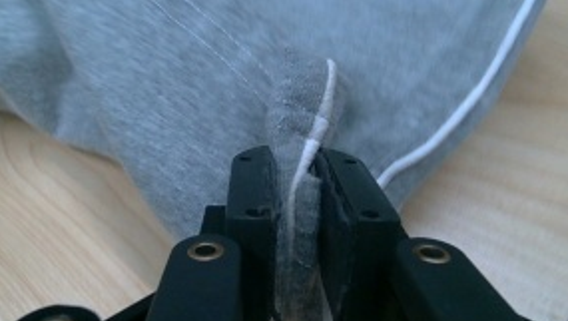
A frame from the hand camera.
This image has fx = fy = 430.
Query: Nearer to camera: the grey cloth at [166, 42], or the surface at [66, 206]?
Result: The grey cloth at [166, 42].
Query: what depth is the surface at [150, 256] at
(Unit: centimeters)
Result: Roughly 13.5 centimeters.
Query: How much distance lies between the grey cloth at [166, 42] and the surface at [335, 94], point to point? (Unit: centimeters)
Result: Roughly 4.9 centimeters.
Query: Which is the closer of the two, the surface at [335, 94] or the surface at [563, 144]?
Result: The surface at [335, 94].
